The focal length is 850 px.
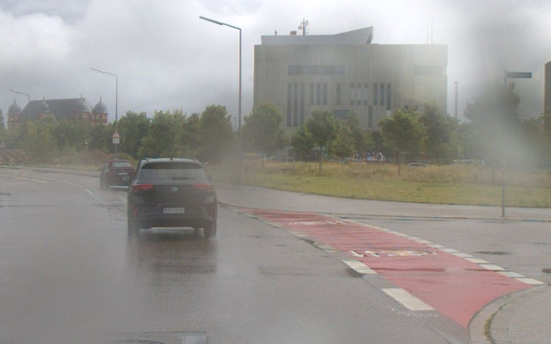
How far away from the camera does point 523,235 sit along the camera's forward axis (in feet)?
57.0

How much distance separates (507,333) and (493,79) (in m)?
43.7

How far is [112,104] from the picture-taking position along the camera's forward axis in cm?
7459

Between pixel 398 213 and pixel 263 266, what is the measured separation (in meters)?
8.79

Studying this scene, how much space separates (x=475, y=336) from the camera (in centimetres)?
736

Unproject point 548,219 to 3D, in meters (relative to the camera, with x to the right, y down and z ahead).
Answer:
(7.09, 1.18, 22.57)

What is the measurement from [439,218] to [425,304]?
568 inches

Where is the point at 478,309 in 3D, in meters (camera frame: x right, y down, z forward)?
(2.04, 1.32, 8.69)

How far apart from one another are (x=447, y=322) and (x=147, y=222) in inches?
343

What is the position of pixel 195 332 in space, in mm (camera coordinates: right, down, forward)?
(-720, 1377, 7599)

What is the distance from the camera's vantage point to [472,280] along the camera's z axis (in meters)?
10.9

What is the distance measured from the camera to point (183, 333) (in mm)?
7533

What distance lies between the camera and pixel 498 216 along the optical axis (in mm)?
23246

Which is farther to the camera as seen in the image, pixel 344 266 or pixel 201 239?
pixel 201 239

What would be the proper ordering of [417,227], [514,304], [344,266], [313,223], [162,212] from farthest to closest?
[313,223] → [417,227] → [162,212] → [344,266] → [514,304]

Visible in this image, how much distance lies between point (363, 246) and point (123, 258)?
4.42 metres

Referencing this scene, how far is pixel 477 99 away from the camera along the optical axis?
4973 centimetres

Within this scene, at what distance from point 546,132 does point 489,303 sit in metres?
72.3

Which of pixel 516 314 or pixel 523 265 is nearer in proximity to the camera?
pixel 516 314

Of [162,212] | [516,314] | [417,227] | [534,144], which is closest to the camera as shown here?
[516,314]

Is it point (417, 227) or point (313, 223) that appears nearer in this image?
point (417, 227)

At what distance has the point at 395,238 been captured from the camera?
54.7 feet

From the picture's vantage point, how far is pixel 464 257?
13519 mm
